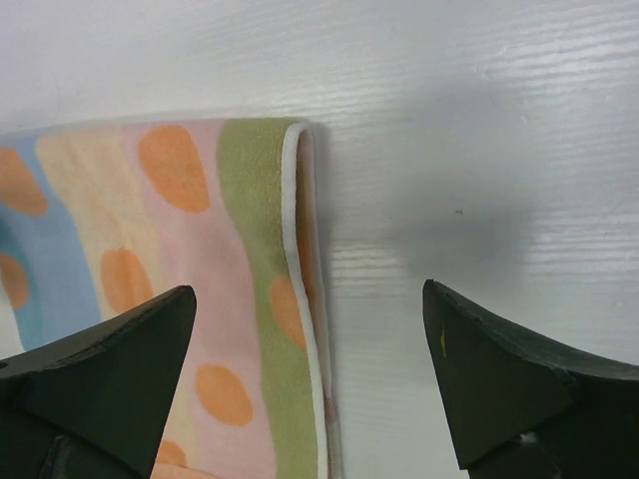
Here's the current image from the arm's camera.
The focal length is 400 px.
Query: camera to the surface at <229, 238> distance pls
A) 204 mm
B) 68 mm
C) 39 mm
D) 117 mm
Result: A
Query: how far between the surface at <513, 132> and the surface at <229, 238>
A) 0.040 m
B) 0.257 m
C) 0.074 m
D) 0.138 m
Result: D
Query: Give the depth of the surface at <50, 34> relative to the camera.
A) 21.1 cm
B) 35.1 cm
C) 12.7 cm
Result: A
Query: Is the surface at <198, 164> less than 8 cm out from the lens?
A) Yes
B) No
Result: B
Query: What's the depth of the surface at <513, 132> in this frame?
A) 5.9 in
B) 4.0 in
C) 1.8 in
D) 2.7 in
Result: A
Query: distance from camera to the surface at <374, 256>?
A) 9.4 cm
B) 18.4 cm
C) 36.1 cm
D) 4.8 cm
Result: B
